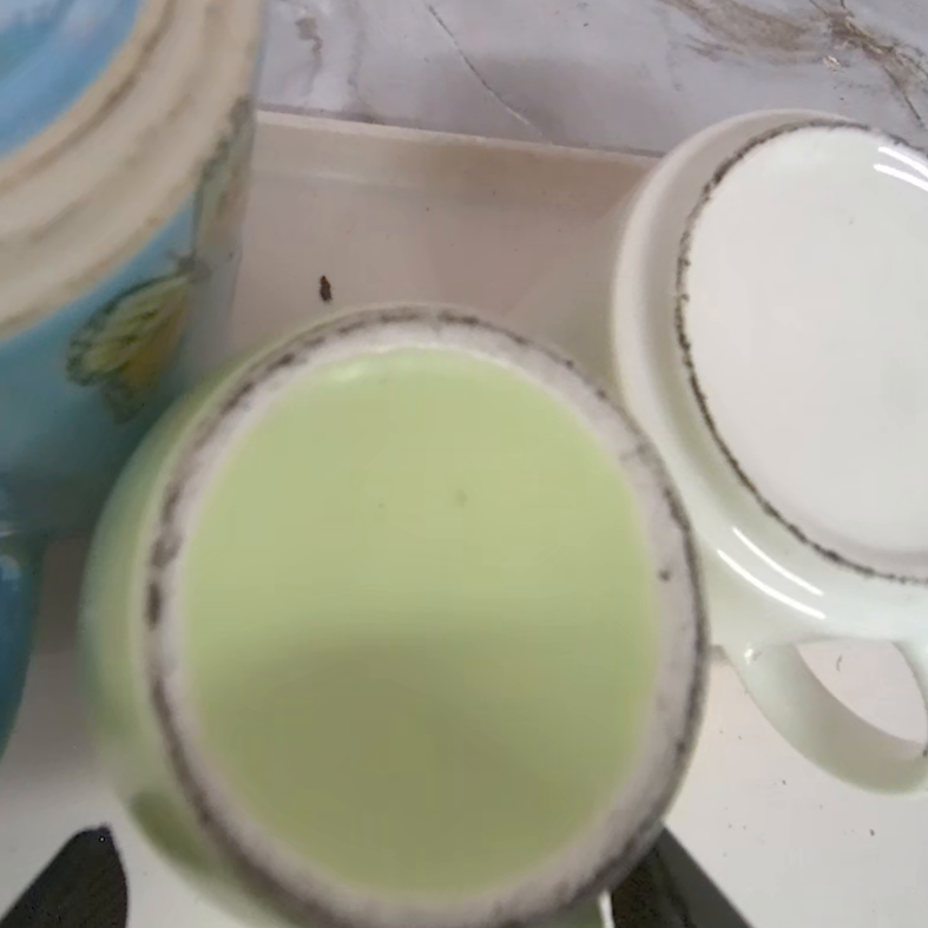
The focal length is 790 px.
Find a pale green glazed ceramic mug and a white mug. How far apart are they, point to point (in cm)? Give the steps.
Pale green glazed ceramic mug: at (392, 604), depth ≈ 7.4 cm
White mug: at (808, 309), depth ≈ 11.9 cm
Gap in the image plane ≈ 7.1 cm
Depth gap = 11.9 - 7.4 = 4.5 cm
Straight-line distance = √(gap in the image plane² + depth gap²) = √(7.1² + 4.5²) = 8.4 cm
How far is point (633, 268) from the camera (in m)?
0.119
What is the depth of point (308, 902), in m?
0.067
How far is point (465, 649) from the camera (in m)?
0.075
